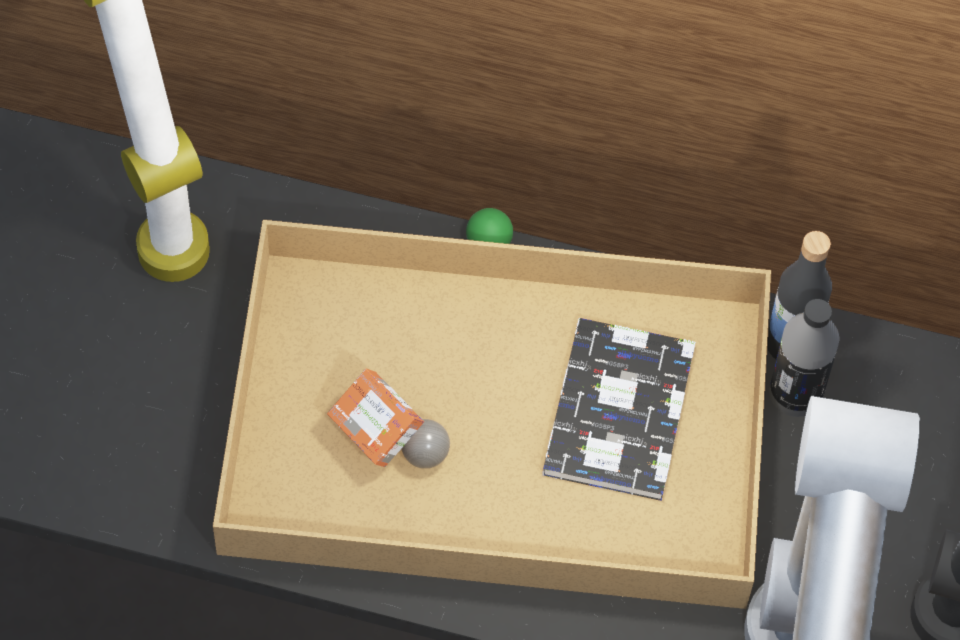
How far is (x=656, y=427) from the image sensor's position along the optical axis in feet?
10.441

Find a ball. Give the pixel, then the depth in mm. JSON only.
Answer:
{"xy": [490, 227], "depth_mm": 3268}

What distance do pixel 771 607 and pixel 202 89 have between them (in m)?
1.371

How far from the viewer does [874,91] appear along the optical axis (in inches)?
138.15

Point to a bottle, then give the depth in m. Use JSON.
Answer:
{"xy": [804, 359], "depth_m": 3.098}

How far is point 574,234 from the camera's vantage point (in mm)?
3998

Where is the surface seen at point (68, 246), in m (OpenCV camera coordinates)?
(-0.494, -0.088, 3.304)

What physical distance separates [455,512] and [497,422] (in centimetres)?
12.6

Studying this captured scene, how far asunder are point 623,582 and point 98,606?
1167 mm

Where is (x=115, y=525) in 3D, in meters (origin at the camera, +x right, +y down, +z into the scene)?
(-0.414, 0.233, 3.126)

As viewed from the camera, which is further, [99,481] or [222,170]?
[222,170]

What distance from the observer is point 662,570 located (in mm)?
3034

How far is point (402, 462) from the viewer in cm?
317.1

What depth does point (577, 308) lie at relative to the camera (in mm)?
3277

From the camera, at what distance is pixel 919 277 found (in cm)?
385.5

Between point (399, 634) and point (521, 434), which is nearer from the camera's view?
point (521, 434)

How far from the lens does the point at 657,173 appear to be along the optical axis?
12.477 feet

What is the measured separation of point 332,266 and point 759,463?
22.64 inches
